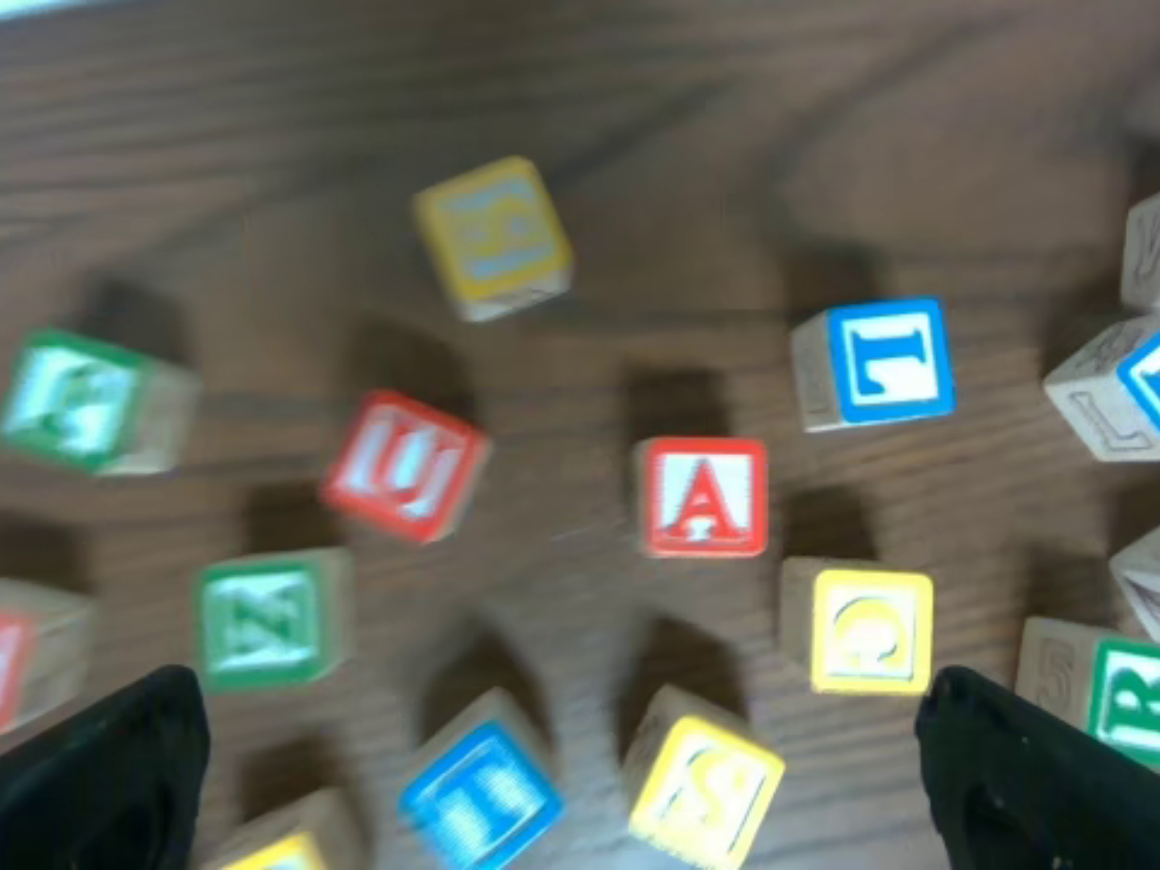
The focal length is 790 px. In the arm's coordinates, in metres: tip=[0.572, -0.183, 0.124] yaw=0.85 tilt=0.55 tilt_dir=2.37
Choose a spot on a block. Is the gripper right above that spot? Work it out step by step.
Block: pixel (704, 496)
Where the gripper would land: (536, 596)
Error right in the image ≈ 0.040 m
Error up in the image ≈ 0.029 m
Image right, in the arm's axes = (cos(yaw), sin(yaw)) = (cos(0.85), sin(0.85)) = (0.660, 0.751)
Image up, in the arm's axes = (-sin(yaw), cos(yaw)) = (-0.751, 0.660)
Move = error right * image right + error up * image up = 0.040 * (0.660, 0.751) + 0.029 * (-0.751, 0.660) = (0.005, 0.049) m
New position = tip + move = (0.572, -0.183) + (0.005, 0.049) = (0.577, -0.134) m
Length of the move = sqrt(0.005^2 + 0.049^2) = 0.049 m
Lined up (within 0.02 m)? 0.049 >= 0.02, so no
